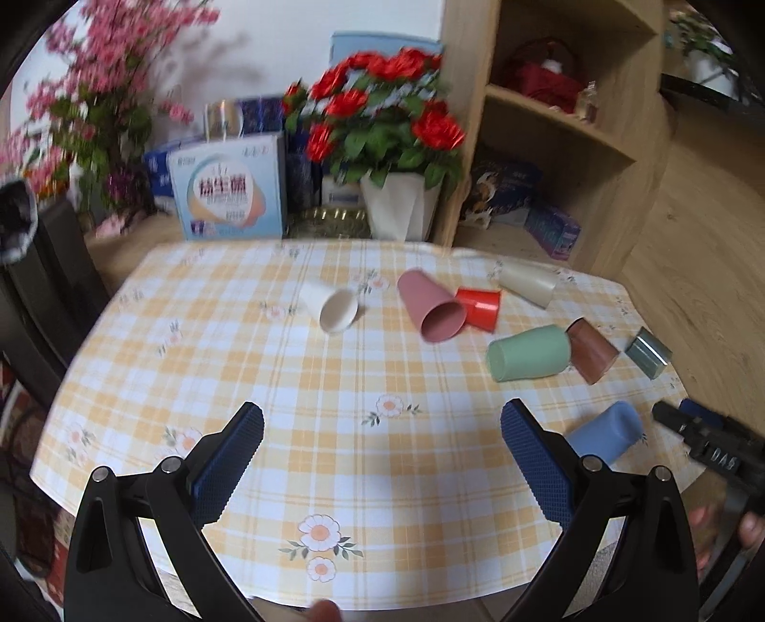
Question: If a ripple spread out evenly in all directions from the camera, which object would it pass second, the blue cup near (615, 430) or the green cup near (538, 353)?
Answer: the green cup

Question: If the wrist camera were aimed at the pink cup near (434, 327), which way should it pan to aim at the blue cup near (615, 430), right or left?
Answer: right

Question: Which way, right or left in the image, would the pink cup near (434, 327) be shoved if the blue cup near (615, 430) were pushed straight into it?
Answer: left

